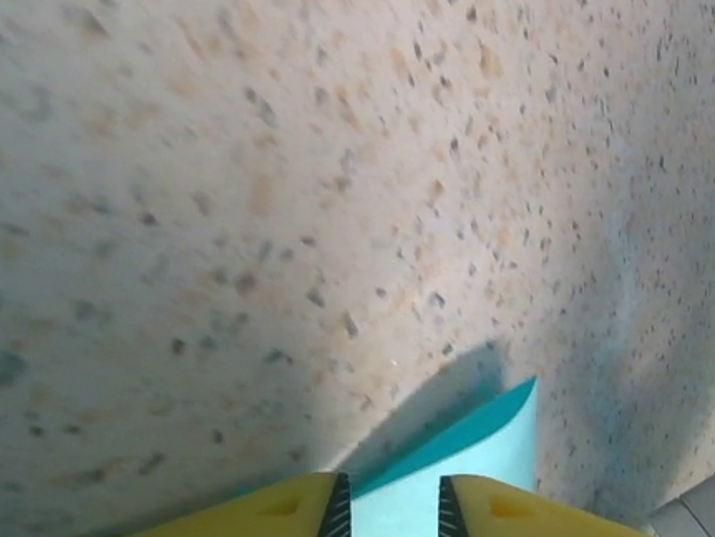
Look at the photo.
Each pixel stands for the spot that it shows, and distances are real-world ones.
Let me check the distance from the point at (x=501, y=307) to the point at (x=12, y=328). Reply in plain English. Answer: The distance is about 0.092 m.
What's the depth of the point at (x=244, y=35) in this frame? Reply in plain English. Answer: It's 0.078 m away.
How far is the point at (x=12, y=328) from me, looking through this camera? Reply in plain English. Answer: 0.064 m, roughly.
How much distance lies between the point at (x=65, y=481) and the point at (x=244, y=35), point to point? Reply in plain English. Answer: Somewhere around 0.054 m.
